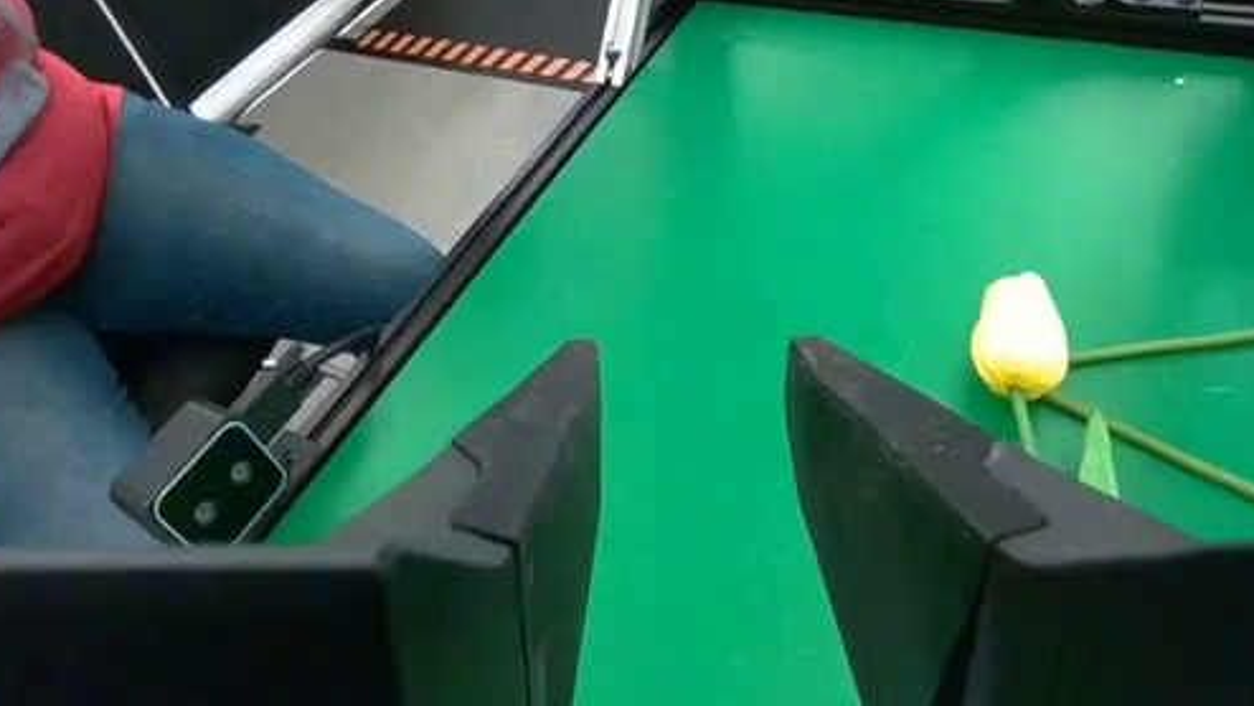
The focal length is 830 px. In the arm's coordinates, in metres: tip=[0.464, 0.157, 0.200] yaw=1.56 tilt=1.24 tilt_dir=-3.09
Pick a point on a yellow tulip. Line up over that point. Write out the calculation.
Yellow tulip: pixel (1019, 331)
Spot straight below the gripper: below the image
Error right in the image: about 0.110 m
Error up in the image: about 0.132 m
Image right, in the arm's axes = (cos(yaw), sin(yaw)) = (cos(1.56), sin(1.56)) = (0.011, 1.000)
Image up, in the arm's axes = (-sin(yaw), cos(yaw)) = (-1.000, 0.011)
Move = error right * image right + error up * image up = 0.110 * (0.011, 1.000) + 0.132 * (-1.000, 0.011) = (-0.131, 0.111) m
New position = tip + move = (0.464, 0.157) + (-0.131, 0.111) = (0.333, 0.268) m
Length of the move = sqrt((-0.131)^2 + 0.111^2) = 0.172 m
Lined up to begin with (within 0.02 m)? 0.172 >= 0.02, so no
